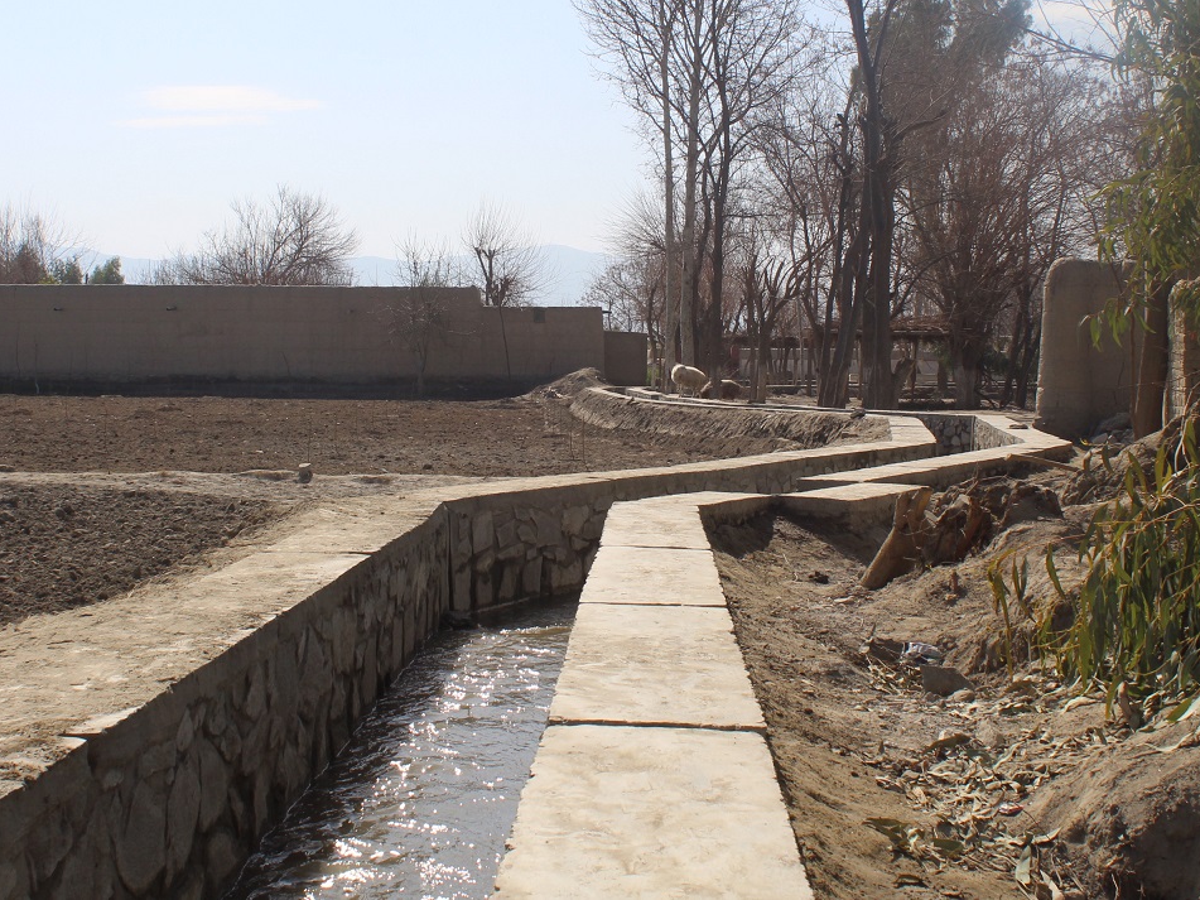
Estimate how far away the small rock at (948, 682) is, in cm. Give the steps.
Edges: (920, 673), (969, 685)
True span ≈ 19.0 cm
Span in the image = sqrt((969 - 920)^2 + (685 - 673)^2) = 50 px
Focal length ≈ 1210 px
Depth = focal length * true span / span in the image = 1210 * 19.0 / 50 = 459.8 cm
